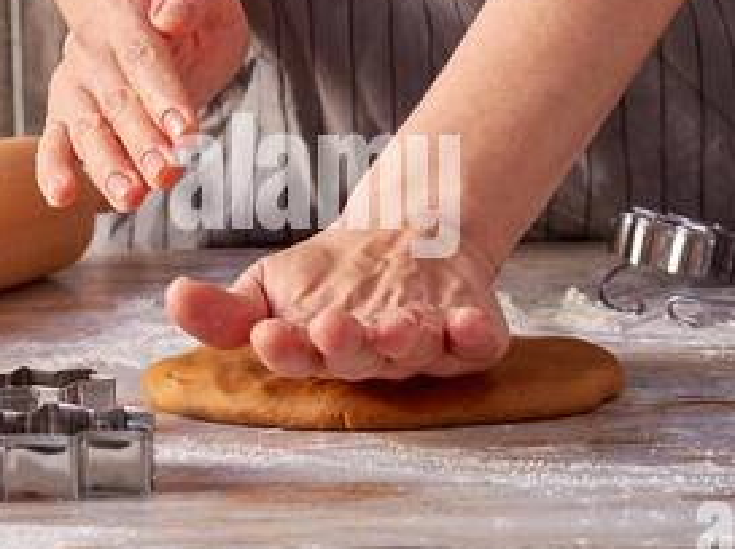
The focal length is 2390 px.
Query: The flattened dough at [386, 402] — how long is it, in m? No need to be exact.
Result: 0.15 m
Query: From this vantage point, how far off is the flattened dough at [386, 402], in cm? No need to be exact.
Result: 79 cm
